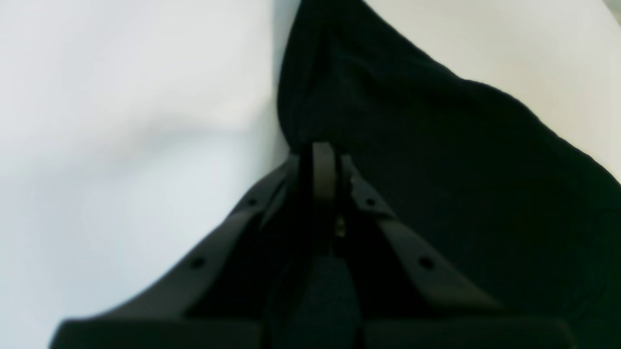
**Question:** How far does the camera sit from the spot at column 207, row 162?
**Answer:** 12.1cm.

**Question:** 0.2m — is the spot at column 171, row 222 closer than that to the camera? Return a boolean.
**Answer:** True

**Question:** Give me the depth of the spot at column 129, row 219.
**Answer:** 10.7cm.

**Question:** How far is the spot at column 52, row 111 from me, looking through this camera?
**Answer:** 10.5cm.

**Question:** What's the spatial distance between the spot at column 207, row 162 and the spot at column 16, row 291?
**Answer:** 8.1cm.

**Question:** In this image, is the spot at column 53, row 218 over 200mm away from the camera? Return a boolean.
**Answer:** False

